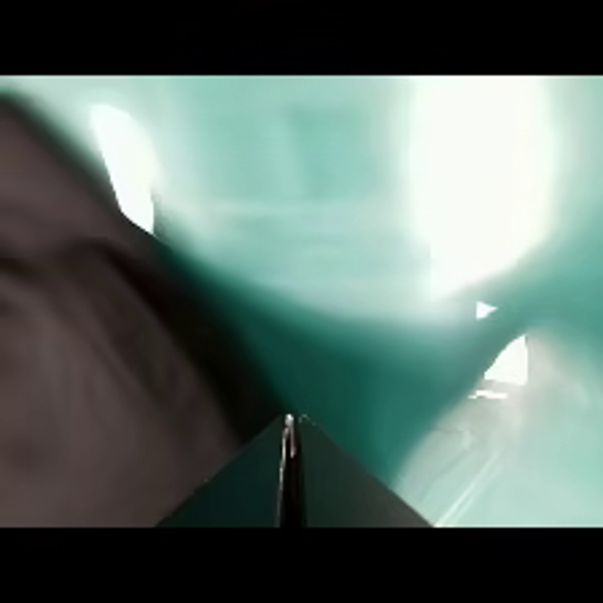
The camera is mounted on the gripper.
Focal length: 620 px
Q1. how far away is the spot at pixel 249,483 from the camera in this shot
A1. 12.2 centimeters.

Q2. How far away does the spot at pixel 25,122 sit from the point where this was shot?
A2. 25.9 centimeters.

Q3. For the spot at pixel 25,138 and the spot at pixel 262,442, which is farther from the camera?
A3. The spot at pixel 25,138.

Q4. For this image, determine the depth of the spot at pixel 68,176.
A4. 26.6 centimeters.

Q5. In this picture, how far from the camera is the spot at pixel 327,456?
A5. 13.6 centimeters.

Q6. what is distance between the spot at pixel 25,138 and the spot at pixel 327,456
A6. 20.2 centimeters.

